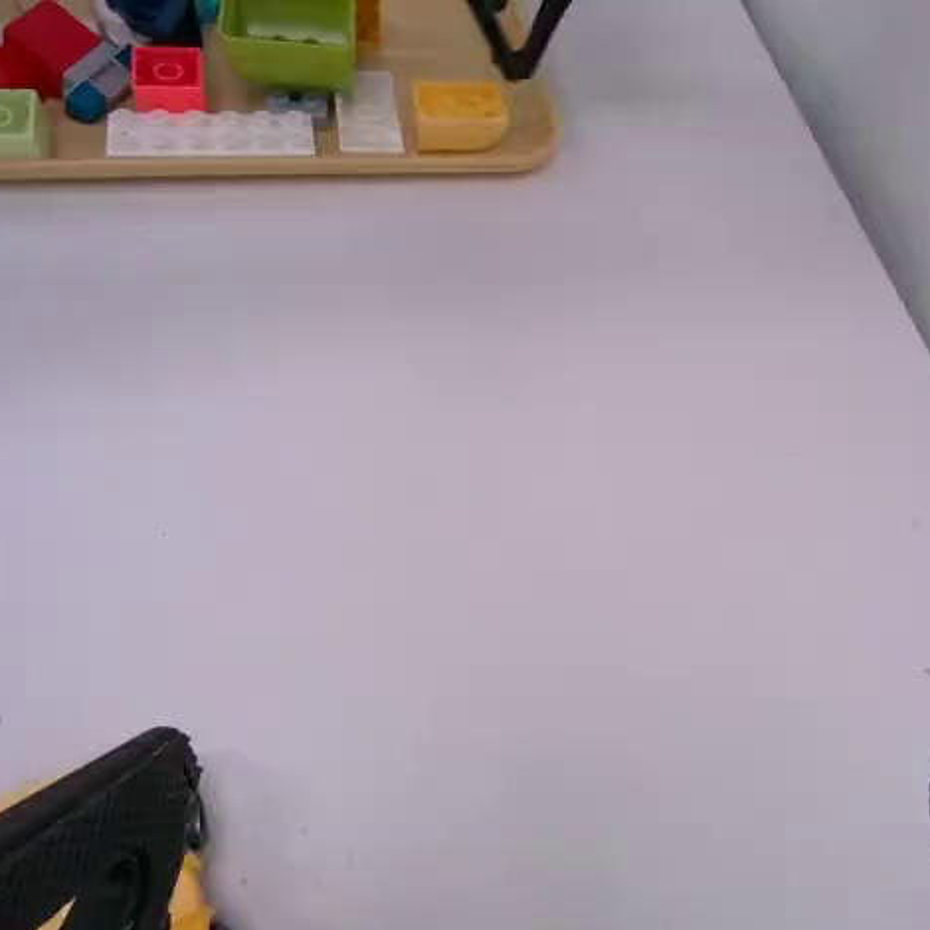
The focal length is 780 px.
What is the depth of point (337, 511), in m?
0.32
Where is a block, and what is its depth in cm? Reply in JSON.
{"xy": [460, 117], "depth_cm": 41.0}
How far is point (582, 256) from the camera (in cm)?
41.1
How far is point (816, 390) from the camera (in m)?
0.40
